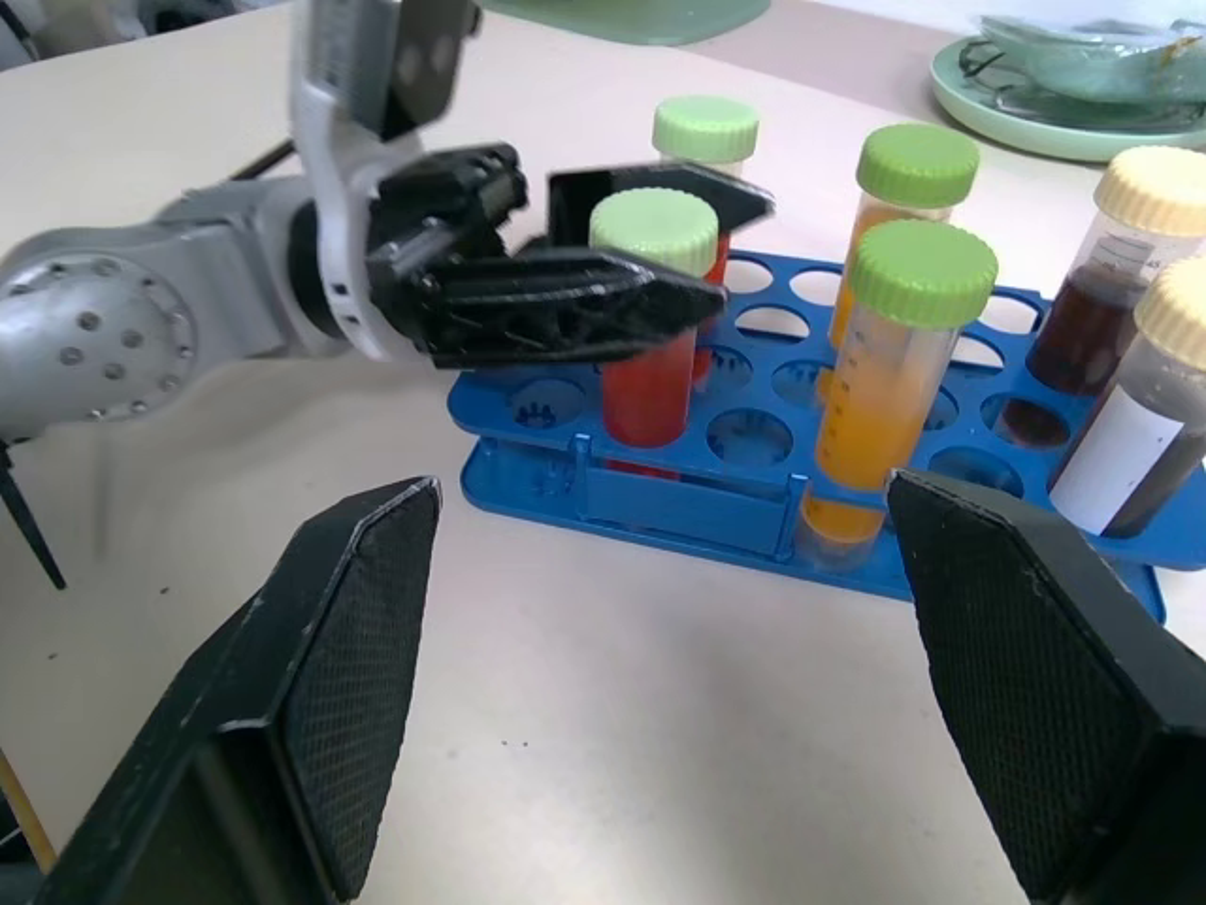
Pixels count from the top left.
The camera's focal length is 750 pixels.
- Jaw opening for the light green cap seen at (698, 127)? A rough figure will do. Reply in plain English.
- The real width of the light green cap seen at (698, 127) is roughly 3 cm.
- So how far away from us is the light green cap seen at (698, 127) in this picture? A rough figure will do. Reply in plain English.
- Measured from the camera, the light green cap seen at (698, 127) is 23 cm away.
